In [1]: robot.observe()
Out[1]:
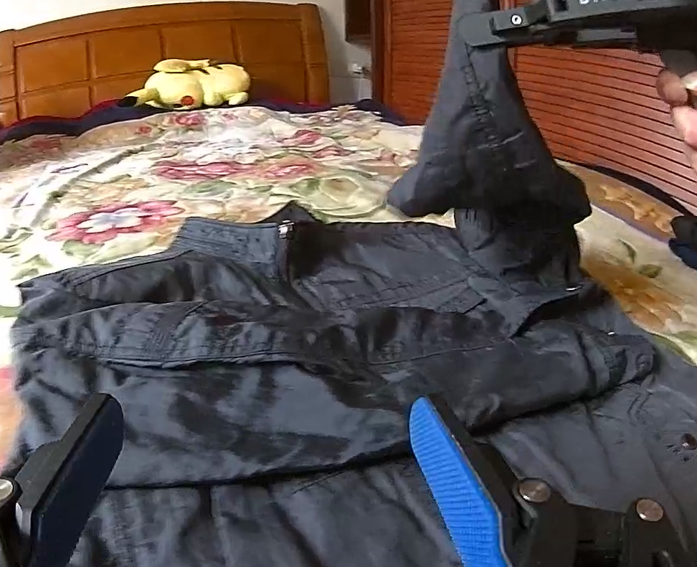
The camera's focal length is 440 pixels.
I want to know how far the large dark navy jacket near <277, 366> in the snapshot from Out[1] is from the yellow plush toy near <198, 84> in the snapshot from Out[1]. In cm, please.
149.7

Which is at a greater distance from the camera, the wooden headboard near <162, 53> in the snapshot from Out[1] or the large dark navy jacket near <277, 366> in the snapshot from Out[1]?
wooden headboard

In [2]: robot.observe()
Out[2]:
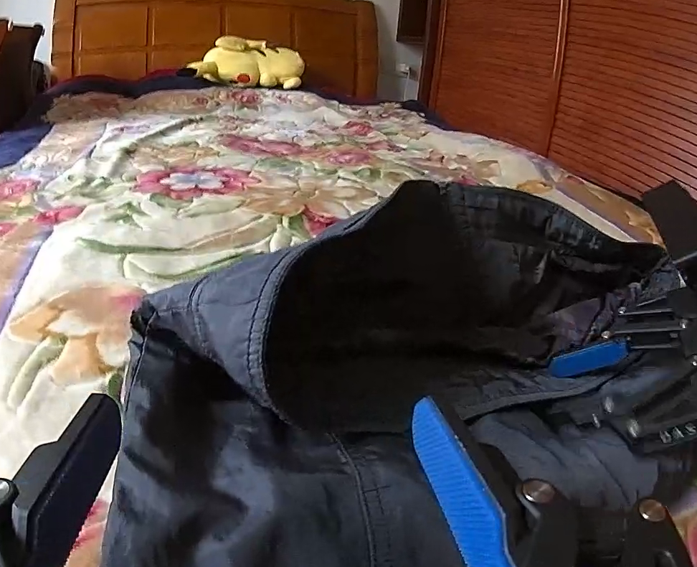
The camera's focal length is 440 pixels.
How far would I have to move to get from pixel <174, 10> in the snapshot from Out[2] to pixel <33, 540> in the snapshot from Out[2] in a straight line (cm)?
195.3

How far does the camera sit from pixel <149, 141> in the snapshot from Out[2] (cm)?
89.4

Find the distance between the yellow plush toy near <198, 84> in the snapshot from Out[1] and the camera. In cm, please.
146.2

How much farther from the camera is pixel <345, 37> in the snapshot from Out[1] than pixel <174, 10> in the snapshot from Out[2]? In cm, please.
43.9

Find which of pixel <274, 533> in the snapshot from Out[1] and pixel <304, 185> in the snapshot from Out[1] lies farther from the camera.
pixel <304, 185> in the snapshot from Out[1]

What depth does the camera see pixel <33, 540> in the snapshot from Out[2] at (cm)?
5.3

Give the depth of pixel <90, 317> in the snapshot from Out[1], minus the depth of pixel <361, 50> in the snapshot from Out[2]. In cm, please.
-158.2

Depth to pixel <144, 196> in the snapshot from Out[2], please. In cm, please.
57.9

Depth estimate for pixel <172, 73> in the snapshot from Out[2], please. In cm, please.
140.5

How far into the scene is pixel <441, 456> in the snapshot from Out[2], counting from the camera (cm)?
10.2

